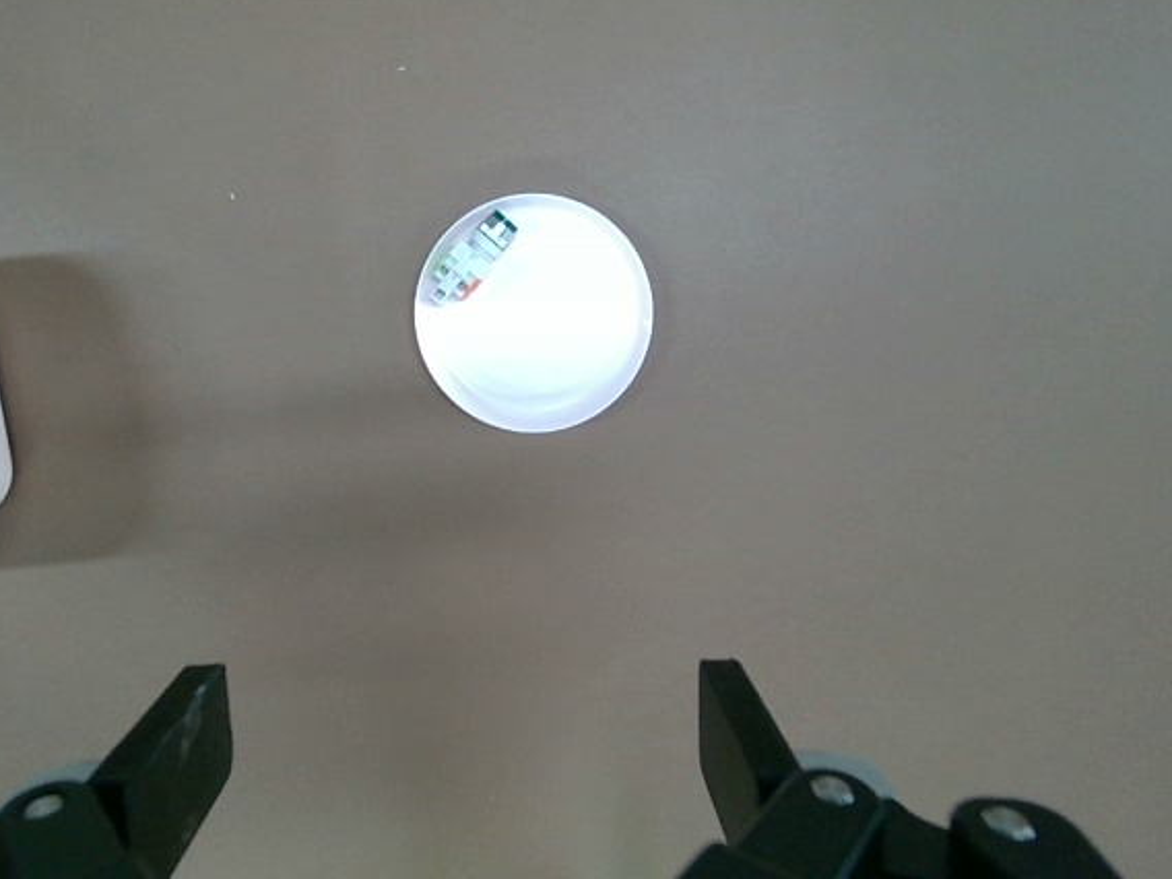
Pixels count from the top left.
<question>Does the pink plate measure wider than 0.1m across? Answer yes or no.</question>
<answer>Yes</answer>
<question>Tell me the distance from the camera to the pink plate. Use a full sentence.</question>
<answer>The distance from the camera to the pink plate is 0.631m.</answer>
